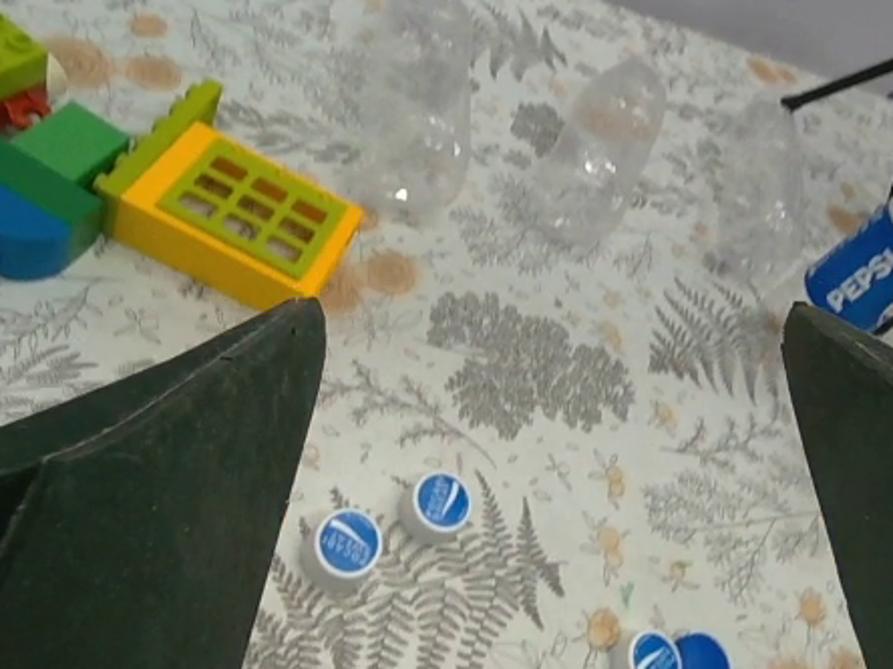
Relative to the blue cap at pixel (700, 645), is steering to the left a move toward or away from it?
Away from.
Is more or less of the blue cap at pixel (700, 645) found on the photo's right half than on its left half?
More.
